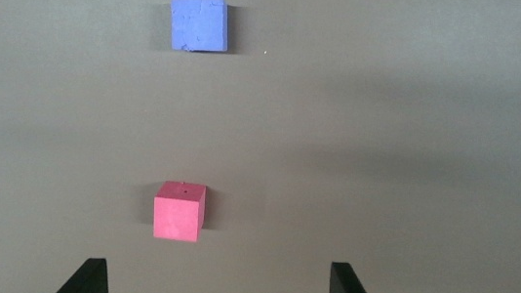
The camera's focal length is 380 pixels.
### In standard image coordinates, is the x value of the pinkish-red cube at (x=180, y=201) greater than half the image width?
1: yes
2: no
2

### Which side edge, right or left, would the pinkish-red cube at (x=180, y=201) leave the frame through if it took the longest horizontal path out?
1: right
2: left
1

